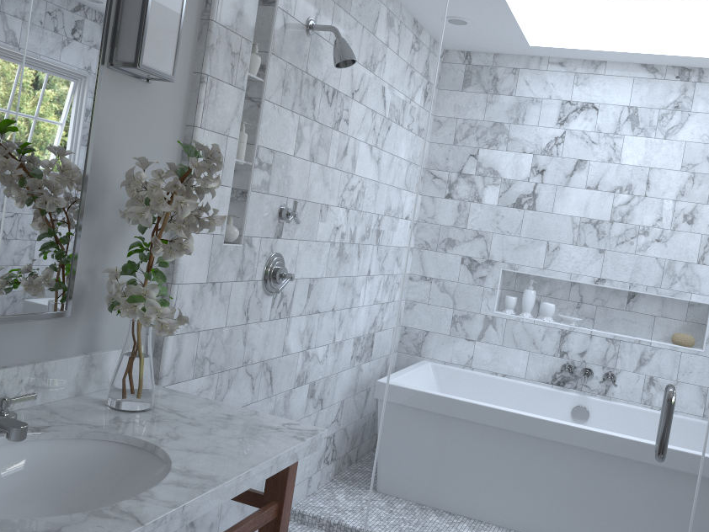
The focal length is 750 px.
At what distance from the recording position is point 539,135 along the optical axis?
660 cm

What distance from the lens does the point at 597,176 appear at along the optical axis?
6298mm

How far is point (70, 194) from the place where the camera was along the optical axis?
1.87m

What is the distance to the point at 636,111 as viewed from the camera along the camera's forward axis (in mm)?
6445

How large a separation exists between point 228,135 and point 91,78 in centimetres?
379

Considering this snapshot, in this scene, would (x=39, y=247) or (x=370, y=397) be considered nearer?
(x=39, y=247)

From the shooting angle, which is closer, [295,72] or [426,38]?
[295,72]

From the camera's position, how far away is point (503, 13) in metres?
6.51

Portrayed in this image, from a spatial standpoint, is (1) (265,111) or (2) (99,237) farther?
(1) (265,111)

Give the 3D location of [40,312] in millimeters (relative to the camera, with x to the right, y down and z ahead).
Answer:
(-761, 113, 1848)

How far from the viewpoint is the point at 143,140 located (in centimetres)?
213

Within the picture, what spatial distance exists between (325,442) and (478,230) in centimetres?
228

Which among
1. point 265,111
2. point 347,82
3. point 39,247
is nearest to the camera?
point 39,247

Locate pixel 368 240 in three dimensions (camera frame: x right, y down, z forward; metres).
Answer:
(0.11, -0.21, 6.00)

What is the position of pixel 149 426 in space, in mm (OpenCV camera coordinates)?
(-503, 394, 1861)

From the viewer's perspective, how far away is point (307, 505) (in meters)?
5.03

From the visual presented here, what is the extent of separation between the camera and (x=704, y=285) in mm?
5731

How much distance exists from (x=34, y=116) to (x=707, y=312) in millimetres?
5347

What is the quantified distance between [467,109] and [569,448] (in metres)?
3.42

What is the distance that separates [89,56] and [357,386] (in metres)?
4.13

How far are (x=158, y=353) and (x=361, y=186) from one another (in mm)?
3893

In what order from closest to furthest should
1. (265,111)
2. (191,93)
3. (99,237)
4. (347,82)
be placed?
(99,237) → (191,93) → (265,111) → (347,82)

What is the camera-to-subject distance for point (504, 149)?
262 inches
